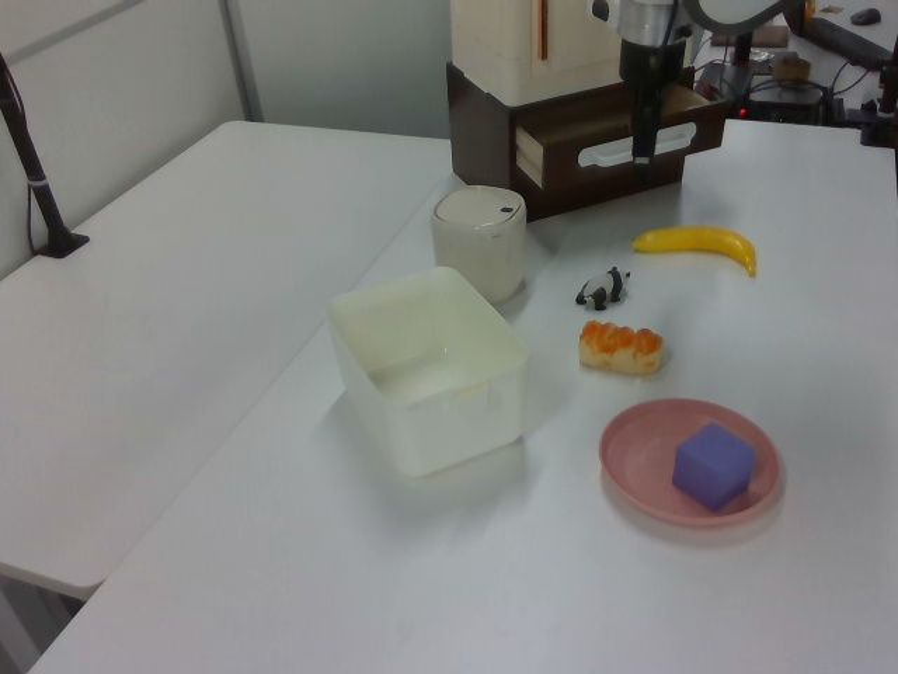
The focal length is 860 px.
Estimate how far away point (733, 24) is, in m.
0.841
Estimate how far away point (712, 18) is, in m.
0.843
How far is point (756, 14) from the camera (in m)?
0.829
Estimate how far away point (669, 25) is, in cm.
95.2
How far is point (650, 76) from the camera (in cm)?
100.1
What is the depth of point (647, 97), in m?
1.019
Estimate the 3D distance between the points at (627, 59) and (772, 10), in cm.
20.6
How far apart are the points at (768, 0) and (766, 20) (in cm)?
2.6
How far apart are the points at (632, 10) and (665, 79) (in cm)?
9.4
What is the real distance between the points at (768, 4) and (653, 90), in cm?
20.4
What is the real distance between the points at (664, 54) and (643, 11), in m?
0.059
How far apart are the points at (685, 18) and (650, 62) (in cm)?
6.0
